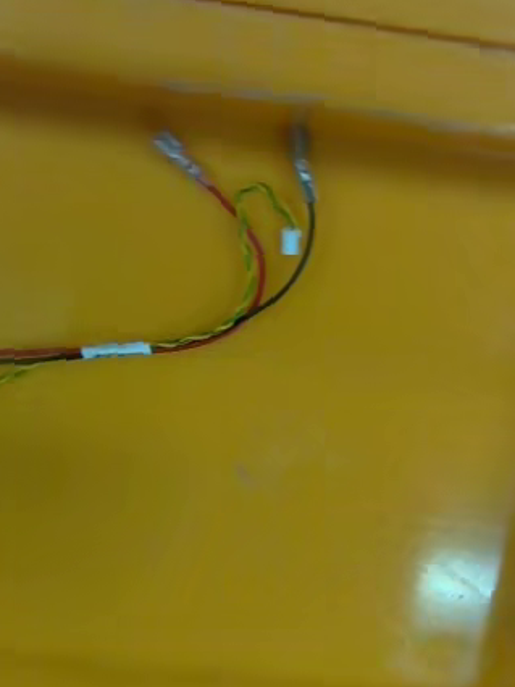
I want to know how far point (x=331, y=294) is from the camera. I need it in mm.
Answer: Approximately 217 mm
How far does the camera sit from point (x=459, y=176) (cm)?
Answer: Approximately 20.4 cm
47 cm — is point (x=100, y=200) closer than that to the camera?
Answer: Yes
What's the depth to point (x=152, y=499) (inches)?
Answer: Approximately 9.6 in
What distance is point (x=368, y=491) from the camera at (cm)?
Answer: Approximately 24.0 cm
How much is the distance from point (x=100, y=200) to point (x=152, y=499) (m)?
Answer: Approximately 0.111 m
